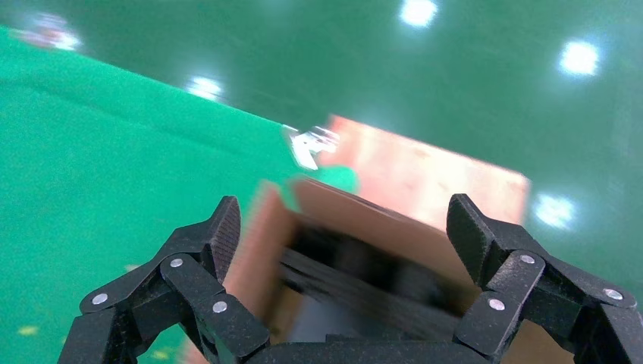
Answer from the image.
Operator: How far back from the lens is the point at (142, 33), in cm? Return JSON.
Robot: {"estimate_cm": 53.6}
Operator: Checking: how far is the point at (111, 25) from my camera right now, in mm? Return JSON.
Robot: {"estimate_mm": 540}
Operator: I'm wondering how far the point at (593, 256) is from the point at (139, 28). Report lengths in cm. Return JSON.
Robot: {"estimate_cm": 75.8}
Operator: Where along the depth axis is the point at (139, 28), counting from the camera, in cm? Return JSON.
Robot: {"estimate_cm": 53.8}
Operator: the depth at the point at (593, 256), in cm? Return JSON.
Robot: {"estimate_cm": 43.9}
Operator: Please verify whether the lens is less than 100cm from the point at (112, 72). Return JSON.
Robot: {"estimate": true}
